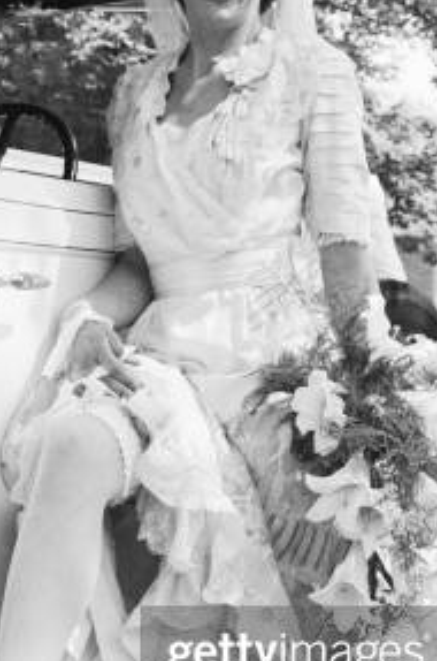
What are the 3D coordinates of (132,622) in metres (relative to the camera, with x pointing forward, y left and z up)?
(3.06, 0.16, -0.53)

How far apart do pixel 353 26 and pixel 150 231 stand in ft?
47.2

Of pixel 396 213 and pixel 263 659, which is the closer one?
pixel 263 659

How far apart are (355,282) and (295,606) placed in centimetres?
66

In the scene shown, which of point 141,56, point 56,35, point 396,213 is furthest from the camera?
point 396,213

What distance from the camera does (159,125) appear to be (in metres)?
3.51

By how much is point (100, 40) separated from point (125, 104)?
1.72 feet

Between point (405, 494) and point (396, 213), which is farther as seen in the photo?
point (396, 213)

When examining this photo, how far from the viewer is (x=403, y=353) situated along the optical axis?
10.4 ft

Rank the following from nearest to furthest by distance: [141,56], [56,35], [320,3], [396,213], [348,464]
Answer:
[348,464], [56,35], [141,56], [320,3], [396,213]

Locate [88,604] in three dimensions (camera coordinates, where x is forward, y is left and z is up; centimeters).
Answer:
(303, 23, -49)

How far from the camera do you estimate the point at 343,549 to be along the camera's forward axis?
315 centimetres

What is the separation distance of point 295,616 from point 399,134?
16457 millimetres

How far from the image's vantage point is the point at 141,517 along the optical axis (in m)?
3.07

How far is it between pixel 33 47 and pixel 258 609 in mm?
1278

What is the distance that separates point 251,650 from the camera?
3130mm

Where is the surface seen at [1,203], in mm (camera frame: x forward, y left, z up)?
(3168, 398, 231)

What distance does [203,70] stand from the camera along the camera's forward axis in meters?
3.57

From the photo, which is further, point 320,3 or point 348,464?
point 320,3

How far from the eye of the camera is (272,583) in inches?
124

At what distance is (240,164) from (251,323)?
31 centimetres

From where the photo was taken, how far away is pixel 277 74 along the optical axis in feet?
11.4

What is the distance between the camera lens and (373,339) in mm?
3172
